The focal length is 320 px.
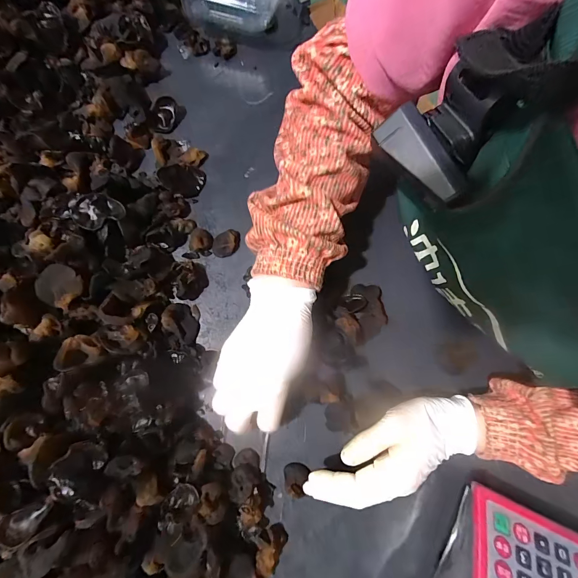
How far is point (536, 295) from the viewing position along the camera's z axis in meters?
0.196

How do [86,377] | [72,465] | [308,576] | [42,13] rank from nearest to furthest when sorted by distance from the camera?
[72,465]
[86,377]
[308,576]
[42,13]

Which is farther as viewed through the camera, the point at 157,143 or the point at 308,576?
the point at 157,143

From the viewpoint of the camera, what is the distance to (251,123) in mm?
412

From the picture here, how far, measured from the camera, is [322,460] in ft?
1.082

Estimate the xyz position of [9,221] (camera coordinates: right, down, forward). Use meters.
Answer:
(-0.295, -0.072, 0.335)

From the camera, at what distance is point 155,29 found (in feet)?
1.443

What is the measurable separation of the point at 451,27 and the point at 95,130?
39.4 centimetres

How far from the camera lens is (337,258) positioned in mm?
290

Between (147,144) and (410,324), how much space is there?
1.254ft

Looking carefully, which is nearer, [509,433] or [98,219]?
[509,433]

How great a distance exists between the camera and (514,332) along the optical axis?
0.229 meters

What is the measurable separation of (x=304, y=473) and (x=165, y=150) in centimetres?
40.1

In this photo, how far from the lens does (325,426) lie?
1.101ft

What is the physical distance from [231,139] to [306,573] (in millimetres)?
489

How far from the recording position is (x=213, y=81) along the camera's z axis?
431mm

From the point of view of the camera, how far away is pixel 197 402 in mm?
342

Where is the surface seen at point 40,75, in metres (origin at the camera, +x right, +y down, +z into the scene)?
(-0.297, -0.256, 0.381)

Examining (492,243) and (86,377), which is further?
(86,377)

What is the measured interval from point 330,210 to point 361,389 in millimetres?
196

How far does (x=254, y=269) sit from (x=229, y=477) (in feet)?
0.681

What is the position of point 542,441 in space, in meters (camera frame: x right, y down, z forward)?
(0.200, 0.120, 0.251)

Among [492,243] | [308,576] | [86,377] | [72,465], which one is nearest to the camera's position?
[492,243]
